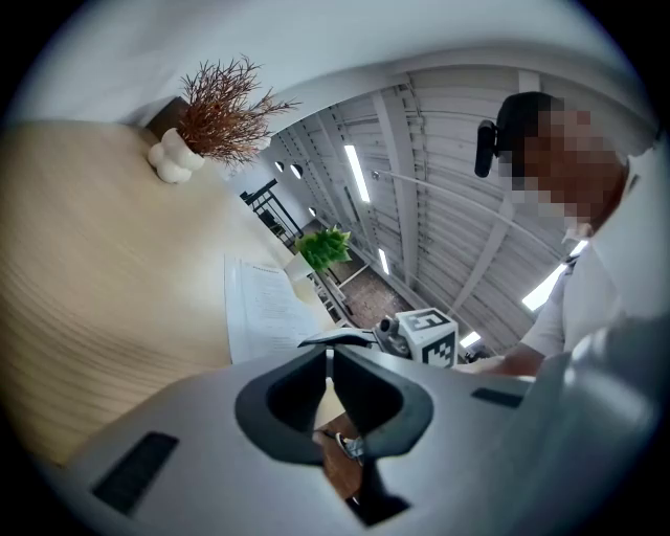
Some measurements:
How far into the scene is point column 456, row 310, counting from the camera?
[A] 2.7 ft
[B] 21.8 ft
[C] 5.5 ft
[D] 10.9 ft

[D] 10.9 ft

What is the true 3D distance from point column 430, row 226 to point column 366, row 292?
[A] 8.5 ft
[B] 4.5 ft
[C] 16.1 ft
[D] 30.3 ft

[A] 8.5 ft

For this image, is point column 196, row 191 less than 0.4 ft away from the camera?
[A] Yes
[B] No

[B] No

